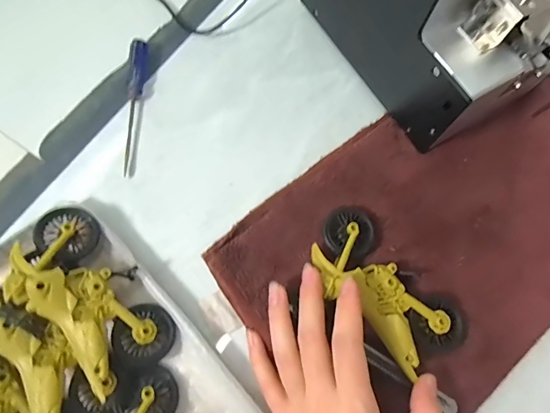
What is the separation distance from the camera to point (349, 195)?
28.6cm

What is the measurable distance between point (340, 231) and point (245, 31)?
20.3 cm

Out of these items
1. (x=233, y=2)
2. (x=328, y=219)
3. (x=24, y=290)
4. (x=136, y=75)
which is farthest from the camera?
(x=233, y=2)

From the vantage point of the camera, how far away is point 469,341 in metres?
0.262

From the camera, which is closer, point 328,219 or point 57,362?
point 57,362

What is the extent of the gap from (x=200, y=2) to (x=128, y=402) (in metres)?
0.331

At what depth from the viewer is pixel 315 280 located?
0.251 m

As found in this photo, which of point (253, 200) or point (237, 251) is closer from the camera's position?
point (237, 251)

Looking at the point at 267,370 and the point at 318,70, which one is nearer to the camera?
the point at 267,370

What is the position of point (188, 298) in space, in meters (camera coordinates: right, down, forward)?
(-0.061, 0.066, 0.269)

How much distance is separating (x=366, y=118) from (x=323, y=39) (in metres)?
0.085

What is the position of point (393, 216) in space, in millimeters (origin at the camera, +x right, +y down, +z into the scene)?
(90, 8, 287)

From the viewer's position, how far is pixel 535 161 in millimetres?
306

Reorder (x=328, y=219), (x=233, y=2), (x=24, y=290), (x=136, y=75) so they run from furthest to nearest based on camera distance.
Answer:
1. (x=233, y=2)
2. (x=136, y=75)
3. (x=328, y=219)
4. (x=24, y=290)

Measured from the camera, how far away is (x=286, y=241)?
0.889ft

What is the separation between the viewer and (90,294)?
9.28 inches

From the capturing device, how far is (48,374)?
0.222m

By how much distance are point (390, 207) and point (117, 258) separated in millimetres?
202

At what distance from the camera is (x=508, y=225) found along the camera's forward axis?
0.290 metres

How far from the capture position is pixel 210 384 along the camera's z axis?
0.246 m

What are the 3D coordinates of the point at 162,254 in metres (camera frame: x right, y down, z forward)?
(-0.081, 0.034, 0.272)

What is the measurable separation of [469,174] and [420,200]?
4.8 centimetres

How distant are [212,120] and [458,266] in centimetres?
22.4
